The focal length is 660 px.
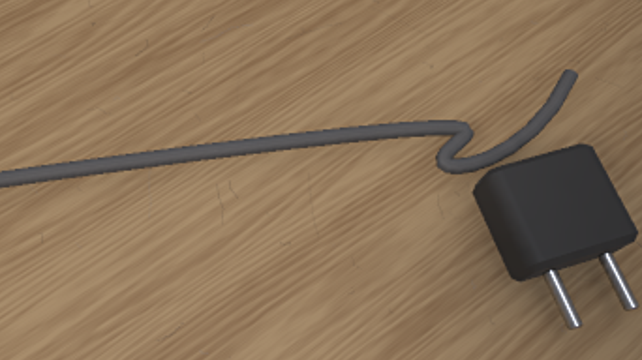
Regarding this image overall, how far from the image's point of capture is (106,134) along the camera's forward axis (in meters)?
0.215

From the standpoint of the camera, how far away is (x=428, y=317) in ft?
0.673

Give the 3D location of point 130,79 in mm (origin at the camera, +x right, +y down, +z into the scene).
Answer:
(-65, -34, 223)

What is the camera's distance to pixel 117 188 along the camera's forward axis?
208 mm

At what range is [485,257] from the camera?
215 millimetres

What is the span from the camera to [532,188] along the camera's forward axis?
0.205 metres

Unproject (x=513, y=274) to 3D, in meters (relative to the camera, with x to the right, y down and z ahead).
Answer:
(0.058, 0.029, 0.207)

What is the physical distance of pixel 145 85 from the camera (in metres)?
0.223

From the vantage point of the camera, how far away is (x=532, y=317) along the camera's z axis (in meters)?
0.209

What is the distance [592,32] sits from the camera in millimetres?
255
